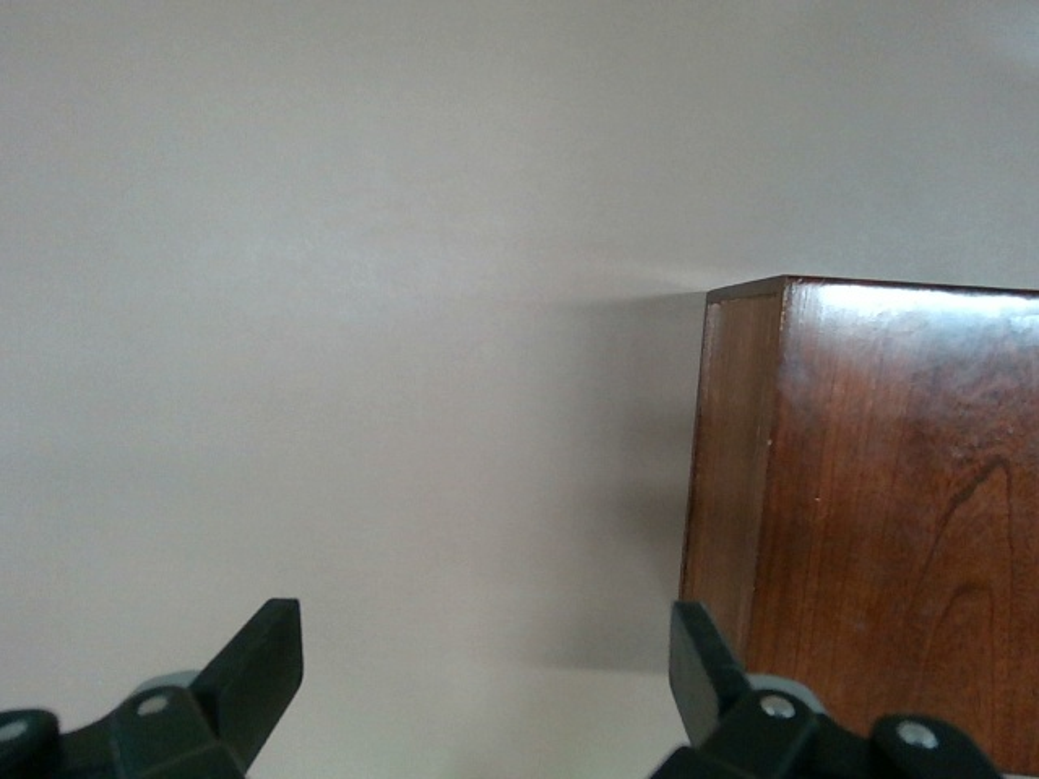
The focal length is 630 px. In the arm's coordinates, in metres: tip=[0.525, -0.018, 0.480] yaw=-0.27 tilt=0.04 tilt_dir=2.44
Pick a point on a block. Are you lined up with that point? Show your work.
Block: at (864, 531)
Going straight down, the gripper lands at: (534, 423)
Offset right in the picture ≈ 0.234 m
Offset up in the picture ≈ -0.055 m
Picture right, in the arm's axes = (cos(yaw), sin(yaw)) = (cos(-0.27), sin(-0.27)) = (0.964, -0.267)
Picture up, in the arm's axes = (-sin(yaw), cos(yaw)) = (0.267, 0.964)
Move = offset right × picture right + offset up × picture up = 0.234 × (0.964, -0.267) + (-0.055) × (0.267, 0.964) = (0.211, -0.115) m
Target = tip + move = (0.525, -0.018) + (0.211, -0.115) = (0.736, -0.133) m
Length of the move = √(0.211² + (-0.115)²) = 0.240 m
Lined up (within 0.02 m)? 0.240 ≥ 0.02, so no
